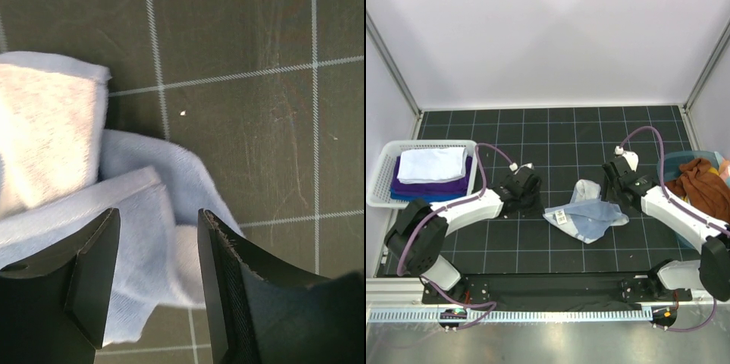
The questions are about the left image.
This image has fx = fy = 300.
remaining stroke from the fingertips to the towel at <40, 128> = 2.2 in
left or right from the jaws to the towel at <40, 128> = Left
